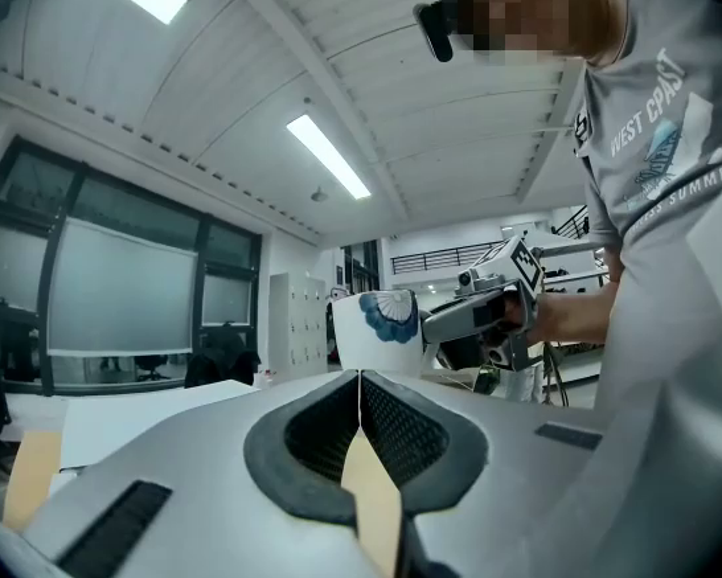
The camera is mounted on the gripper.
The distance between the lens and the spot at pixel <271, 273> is 2.94 metres.
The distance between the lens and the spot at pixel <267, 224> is 2.88 metres.
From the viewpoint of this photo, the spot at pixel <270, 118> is 1.35 metres away.
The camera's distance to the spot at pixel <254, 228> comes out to 2.86 metres.
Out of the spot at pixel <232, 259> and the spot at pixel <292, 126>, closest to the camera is the spot at pixel <292, 126>.
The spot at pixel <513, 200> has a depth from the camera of 2.63 metres.
